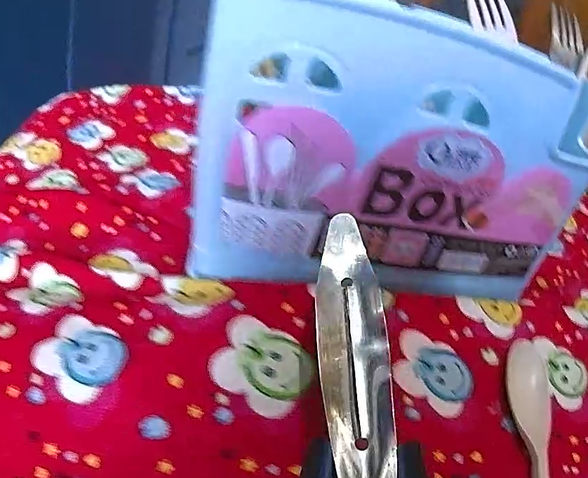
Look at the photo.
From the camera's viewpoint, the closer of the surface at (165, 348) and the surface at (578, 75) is the surface at (165, 348).
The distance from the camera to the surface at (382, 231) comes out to 18.7cm.
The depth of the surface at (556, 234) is 20.0cm.
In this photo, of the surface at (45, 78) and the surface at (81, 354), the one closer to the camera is the surface at (81, 354).
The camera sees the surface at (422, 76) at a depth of 14.5cm.
